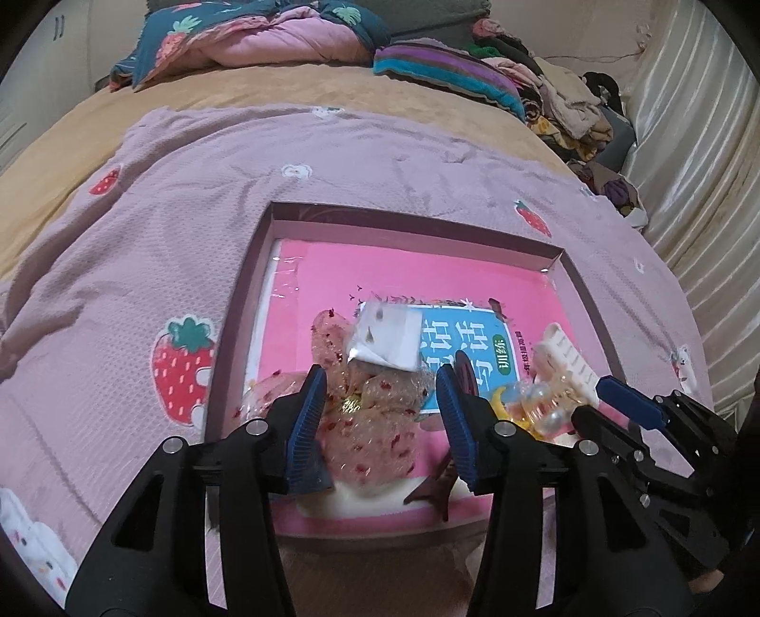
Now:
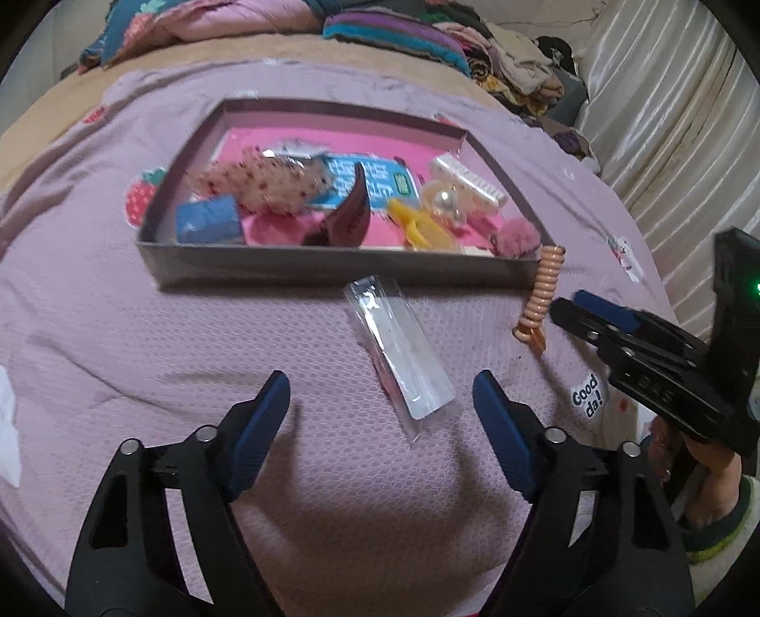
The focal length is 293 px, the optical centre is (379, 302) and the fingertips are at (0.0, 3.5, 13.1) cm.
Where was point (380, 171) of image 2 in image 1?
[478, 335]
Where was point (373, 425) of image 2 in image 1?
out of view
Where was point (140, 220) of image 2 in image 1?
[179, 414]
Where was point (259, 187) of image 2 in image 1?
[345, 423]
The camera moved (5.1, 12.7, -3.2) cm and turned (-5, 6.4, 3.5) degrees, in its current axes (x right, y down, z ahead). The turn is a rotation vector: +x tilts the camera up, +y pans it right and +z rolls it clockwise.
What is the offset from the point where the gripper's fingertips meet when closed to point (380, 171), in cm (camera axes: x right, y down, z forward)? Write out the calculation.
In image 1: (478, 335)
Lens distortion: too large to triangulate
Depth ~ 25.9 cm
Right of the camera ~ 0.1 cm
Down from the camera ~ -12.5 cm
From the fingertips = (right, down, depth) - fingertips = (0.1, -12.5, 25.9) - (0.0, 3.5, 13.1) = (0.1, -16.0, 12.8) cm
Is that point where the fingertips would close? no
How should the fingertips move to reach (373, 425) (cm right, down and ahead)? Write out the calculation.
In image 1: out of view, so can't triangulate
Depth ~ 14.1 cm
Right of the camera ~ -0.3 cm
Down from the camera ~ 6.3 cm
From the fingertips = (right, down, depth) - fingertips = (-0.3, 6.3, 14.1) - (0.0, 3.5, 13.1) = (-0.3, 2.8, 1.0) cm
Is that point where the fingertips would close? no
